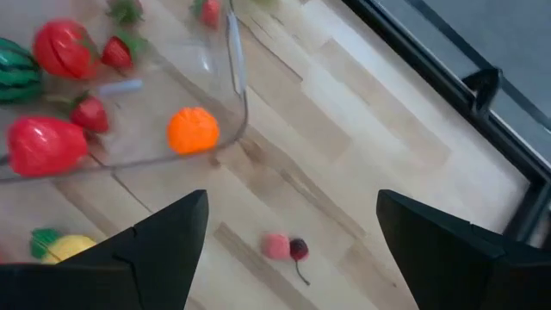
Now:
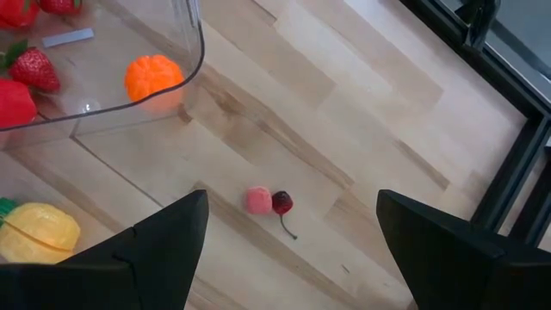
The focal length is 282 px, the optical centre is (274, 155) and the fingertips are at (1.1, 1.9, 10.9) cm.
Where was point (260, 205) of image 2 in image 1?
[278, 250]
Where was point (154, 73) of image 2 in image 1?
[194, 124]
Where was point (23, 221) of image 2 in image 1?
[64, 252]
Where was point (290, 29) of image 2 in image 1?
[314, 89]
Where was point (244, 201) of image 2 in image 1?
[263, 246]
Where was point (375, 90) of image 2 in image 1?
[389, 148]
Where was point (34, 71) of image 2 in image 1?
[90, 116]
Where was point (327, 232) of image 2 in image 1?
[339, 280]
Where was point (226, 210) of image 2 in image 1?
[246, 253]
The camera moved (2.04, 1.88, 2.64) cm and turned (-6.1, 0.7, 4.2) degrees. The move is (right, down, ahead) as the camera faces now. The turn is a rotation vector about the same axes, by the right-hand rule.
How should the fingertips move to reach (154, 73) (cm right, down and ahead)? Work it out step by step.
In image 1: (194, 124)
Lens distortion: small
With the camera's turn undone = (194, 124) rotated by (6.1, -0.7, -4.2) degrees = (186, 99)
Shift in x = 186 - 154 = 32 px
Pixels from centre = 186 - 274 = -88 px
Depth = (focal length * move right - pixels from centre * move ahead) / shift = (282 * 2.04 - (-88) * 2.64) / 32 = (575.28 - (-232.32)) / 32 = 807.6 / 32 = 25.2 cm
Right of the camera = (x - centre x) * depth / focal length = (154 - 274) * 25.2 / 282 = -10.7 cm
Down from the camera = (y - centre y) * depth / focal length = (73 - 155) * 25.2 / 282 = -7.3 cm
Offset = (right, down, depth) - fingertips = (-10.7, -7.3, 25.2) - (1.1, 1.9, 10.9) = (-11.8, -9.2, 14.3) cm
Between the fingers? no
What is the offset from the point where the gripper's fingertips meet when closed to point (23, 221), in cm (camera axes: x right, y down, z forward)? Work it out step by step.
In image 1: (64, 252)
Lens distortion: small
With the camera's turn undone = (64, 252) rotated by (6.1, -0.7, -4.2) degrees = (72, 235)
Shift in x = 72 - 23 = 49 px
Pixels from centre = 72 - 274 = -202 px
Depth = (focal length * move right - pixels from centre * move ahead) / shift = (282 * 2.04 - (-202) * 2.64) / 49 = (575.28 - (-533.28)) / 49 = 1108.56 / 49 = 22.6 cm
Right of the camera ≈ -20.4 cm
Down from the camera ≈ 5.5 cm
Offset = (right, down, depth) - fingertips = (-20.4, 5.5, 22.6) - (1.1, 1.9, 10.9) = (-21.5, 3.6, 11.7) cm
Between the fingers? no
